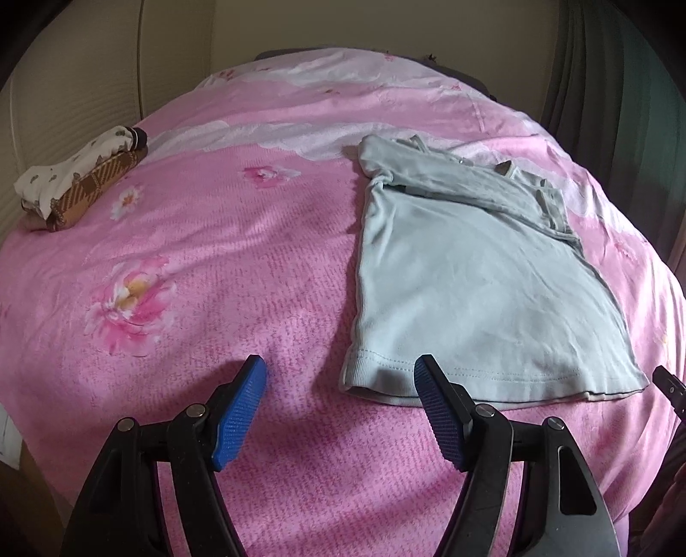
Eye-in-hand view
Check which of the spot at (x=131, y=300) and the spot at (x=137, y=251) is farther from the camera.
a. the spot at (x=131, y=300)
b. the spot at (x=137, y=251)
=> b. the spot at (x=137, y=251)
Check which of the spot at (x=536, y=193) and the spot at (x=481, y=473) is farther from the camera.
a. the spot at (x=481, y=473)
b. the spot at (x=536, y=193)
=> b. the spot at (x=536, y=193)
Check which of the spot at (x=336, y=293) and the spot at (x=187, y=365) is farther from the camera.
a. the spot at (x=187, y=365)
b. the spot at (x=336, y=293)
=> b. the spot at (x=336, y=293)
